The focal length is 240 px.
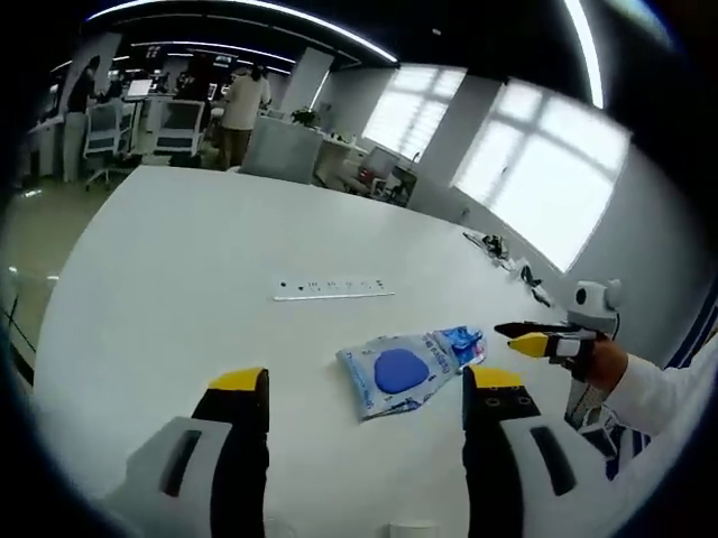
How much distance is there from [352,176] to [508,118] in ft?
7.197

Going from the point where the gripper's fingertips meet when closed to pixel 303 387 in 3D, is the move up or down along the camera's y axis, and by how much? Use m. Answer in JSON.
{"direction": "down", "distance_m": 0.109}

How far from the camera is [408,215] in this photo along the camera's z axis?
3.861ft

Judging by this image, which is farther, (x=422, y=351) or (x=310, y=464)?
(x=422, y=351)

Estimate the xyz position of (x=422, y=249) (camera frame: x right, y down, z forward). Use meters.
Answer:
(0.209, -0.064, 0.866)

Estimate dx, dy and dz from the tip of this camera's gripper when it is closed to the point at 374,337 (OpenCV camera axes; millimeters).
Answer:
(16, 76, 282)

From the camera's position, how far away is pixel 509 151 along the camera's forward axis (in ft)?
6.848

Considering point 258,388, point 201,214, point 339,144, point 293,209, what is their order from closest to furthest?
point 258,388 → point 201,214 → point 293,209 → point 339,144

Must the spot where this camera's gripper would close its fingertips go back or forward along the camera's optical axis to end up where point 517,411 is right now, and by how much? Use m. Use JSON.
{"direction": "back", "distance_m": 0.064}

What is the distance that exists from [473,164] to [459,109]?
881 millimetres

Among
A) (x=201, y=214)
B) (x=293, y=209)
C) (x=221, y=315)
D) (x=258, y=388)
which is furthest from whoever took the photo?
(x=293, y=209)

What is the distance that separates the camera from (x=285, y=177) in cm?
138.3

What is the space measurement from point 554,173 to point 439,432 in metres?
2.601

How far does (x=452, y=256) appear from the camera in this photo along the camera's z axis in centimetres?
96.7

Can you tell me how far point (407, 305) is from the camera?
0.532m

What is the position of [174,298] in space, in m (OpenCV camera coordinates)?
(-0.294, 0.049, 0.271)

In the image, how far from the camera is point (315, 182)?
142.76 inches

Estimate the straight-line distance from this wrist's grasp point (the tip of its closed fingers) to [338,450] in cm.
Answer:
19.8

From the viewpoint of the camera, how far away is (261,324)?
325 mm

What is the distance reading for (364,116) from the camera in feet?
13.493

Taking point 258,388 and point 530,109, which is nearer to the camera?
point 258,388

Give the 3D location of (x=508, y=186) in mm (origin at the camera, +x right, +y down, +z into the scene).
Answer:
(1567, -881, 2155)

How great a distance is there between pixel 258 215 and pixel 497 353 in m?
0.727

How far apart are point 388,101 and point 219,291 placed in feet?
14.899

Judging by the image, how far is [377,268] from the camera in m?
0.611

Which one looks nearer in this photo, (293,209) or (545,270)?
(293,209)

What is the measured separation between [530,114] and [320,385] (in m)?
3.107
